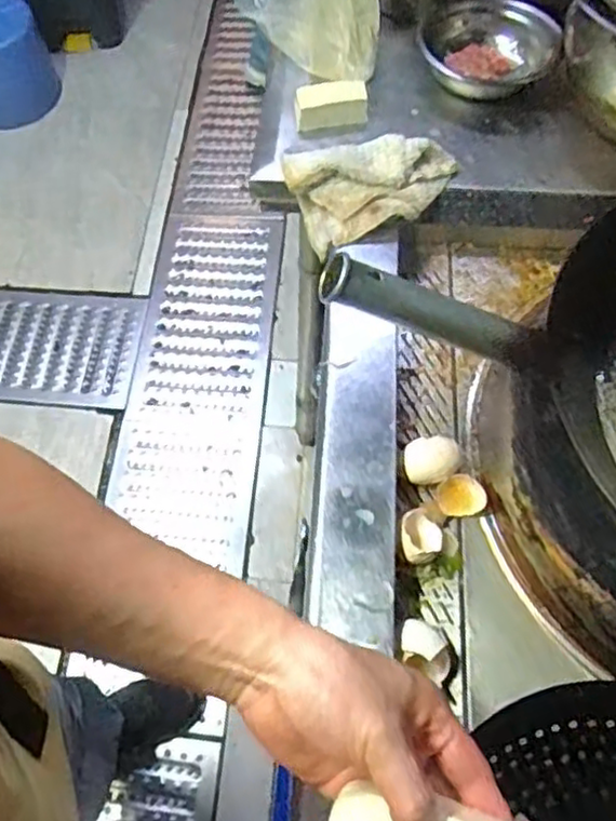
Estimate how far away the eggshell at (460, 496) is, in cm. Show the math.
Edge pixels: (434, 496), (487, 496)
Actual span ~ 4.7 cm
Span in the image = 487 - 434 = 53 px
Focal length ~ 720 px
Depth = focal length * actual span / span in the image = 720 * 4.7 / 53 = 63.8 cm
